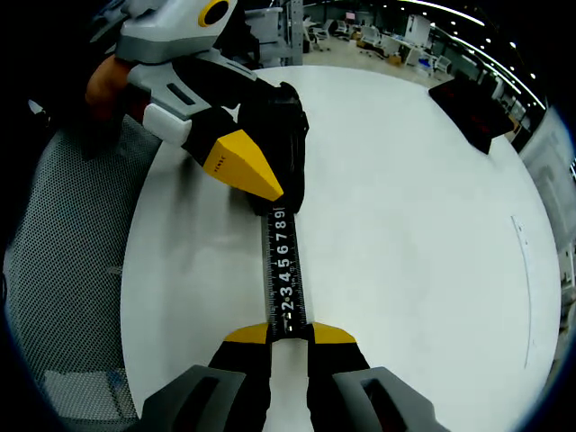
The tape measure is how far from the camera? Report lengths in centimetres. Maybe 11.4 cm.
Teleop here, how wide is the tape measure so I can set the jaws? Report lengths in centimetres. Somewhere near 2.2 cm.
